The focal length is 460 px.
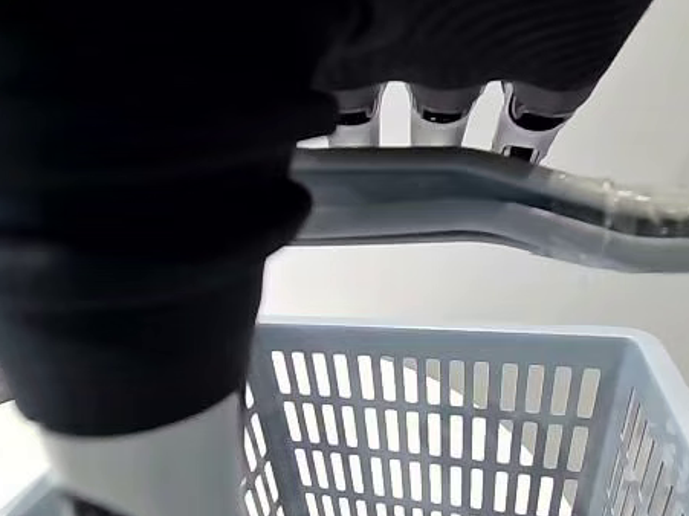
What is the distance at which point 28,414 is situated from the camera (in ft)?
0.204

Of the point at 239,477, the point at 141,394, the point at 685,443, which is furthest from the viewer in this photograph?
the point at 685,443

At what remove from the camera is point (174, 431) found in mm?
63

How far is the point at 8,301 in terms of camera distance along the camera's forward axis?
0.052m

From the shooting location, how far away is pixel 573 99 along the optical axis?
10.1 cm

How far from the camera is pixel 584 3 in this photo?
68 mm

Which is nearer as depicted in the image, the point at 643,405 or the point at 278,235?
the point at 278,235

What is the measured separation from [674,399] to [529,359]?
8.2 centimetres

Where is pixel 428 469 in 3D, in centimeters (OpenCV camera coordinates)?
(6.0, 15.1, 31.6)

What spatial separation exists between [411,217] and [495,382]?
221mm

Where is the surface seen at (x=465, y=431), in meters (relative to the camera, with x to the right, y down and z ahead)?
(0.080, 0.116, 0.297)

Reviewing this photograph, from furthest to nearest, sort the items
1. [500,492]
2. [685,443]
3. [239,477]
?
1. [500,492]
2. [685,443]
3. [239,477]

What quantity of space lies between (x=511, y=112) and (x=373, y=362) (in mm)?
208

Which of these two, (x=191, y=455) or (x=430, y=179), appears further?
(x=430, y=179)

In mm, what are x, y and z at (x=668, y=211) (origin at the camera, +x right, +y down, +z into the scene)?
(60, -9, 84)

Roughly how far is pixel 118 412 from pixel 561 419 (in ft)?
0.914

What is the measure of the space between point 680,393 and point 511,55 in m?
0.193

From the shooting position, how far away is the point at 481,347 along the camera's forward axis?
0.274m

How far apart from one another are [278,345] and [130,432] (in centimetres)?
25.0

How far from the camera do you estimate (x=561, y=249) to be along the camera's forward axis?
9.0 centimetres

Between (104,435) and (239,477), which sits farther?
(239,477)

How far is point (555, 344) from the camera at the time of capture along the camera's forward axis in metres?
0.260

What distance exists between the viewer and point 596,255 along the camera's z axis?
8.8cm
